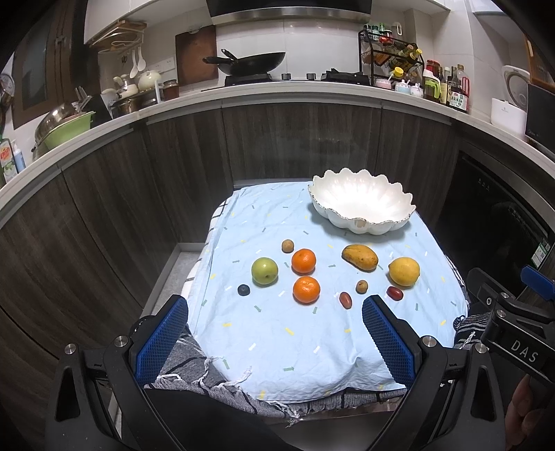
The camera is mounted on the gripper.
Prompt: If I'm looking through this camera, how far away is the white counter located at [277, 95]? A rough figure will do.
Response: 0.63 m

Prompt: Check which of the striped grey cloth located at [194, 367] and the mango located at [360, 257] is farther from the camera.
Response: the mango

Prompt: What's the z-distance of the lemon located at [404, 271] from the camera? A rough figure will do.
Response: 0.33 m

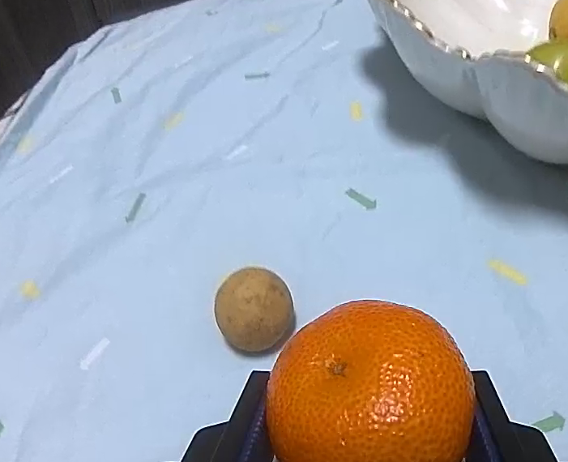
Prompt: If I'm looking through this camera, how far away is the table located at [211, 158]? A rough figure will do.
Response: 0.23 m

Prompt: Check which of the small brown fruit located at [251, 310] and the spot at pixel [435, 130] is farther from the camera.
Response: the spot at pixel [435, 130]

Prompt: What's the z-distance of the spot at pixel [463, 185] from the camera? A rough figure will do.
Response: 0.20 m

